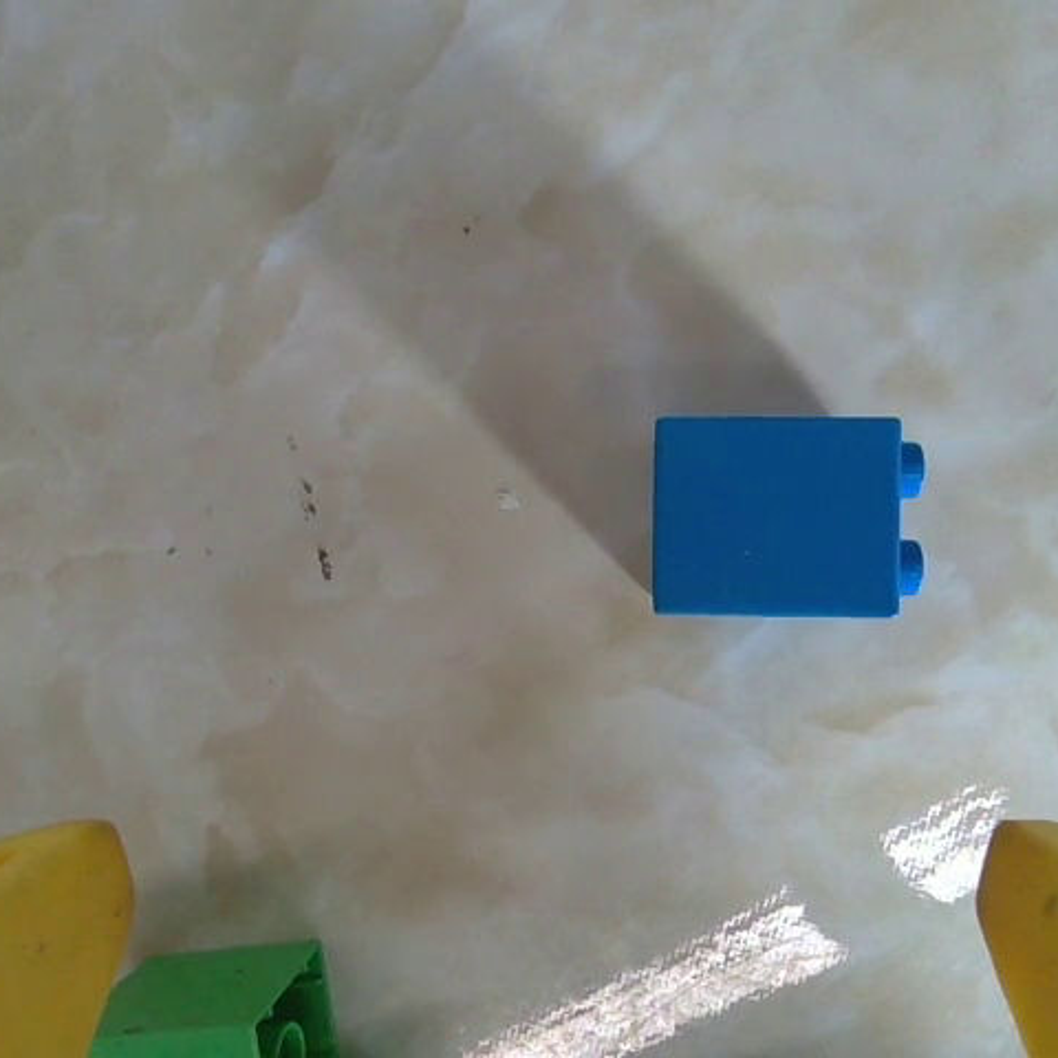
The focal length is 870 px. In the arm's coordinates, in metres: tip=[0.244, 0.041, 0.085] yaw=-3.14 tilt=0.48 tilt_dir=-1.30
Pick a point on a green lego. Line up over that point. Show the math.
Green lego: pixel (221, 1003)
Spot straight below the gripper: (608, 720)
Error right in the picture: about -0.069 m
Error up in the picture: about -0.049 m
Picture right, in the arm's axes = (cos(yaw), sin(yaw)) = (cos(-3.14), sin(-3.14)) = (-1.000, -0.002)
Picture up, in the arm's axes = (-sin(yaw), cos(yaw)) = (0.002, -1.000)
Move = error right * picture right + error up * picture up = -0.069 * (-1.000, -0.002) + (-0.049) * (0.002, -1.000) = (0.069, 0.049) m
Target = tip + move = (0.244, 0.041) + (0.069, 0.049) = (0.313, 0.090) m
Distance to move = sqrt(0.069^2 + 0.049^2) = 0.085 m
Lined up before the move (within 0.02 m)? 0.085 >= 0.02, so no
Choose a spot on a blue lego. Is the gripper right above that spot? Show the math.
Blue lego: pixel (772, 519)
Spot straight below the gripper: (608, 720)
Error right in the picture: about 0.028 m
Error up in the picture: about 0.039 m
Picture right, in the arm's axes = (cos(yaw), sin(yaw)) = (cos(-3.14), sin(-3.14)) = (-1.000, -0.002)
Picture up, in the arm's axes = (-sin(yaw), cos(yaw)) = (0.002, -1.000)
Move = error right * picture right + error up * picture up = 0.028 * (-1.000, -0.002) + 0.039 * (0.002, -1.000) = (-0.028, -0.039) m
Target = tip + move = (0.244, 0.041) + (-0.028, -0.039) = (0.216, 0.002) m
Distance to move = sqrt((-0.028)^2 + (-0.039)^2) = 0.048 m
Lined up (within 0.02 m)? 0.048 >= 0.02, so no
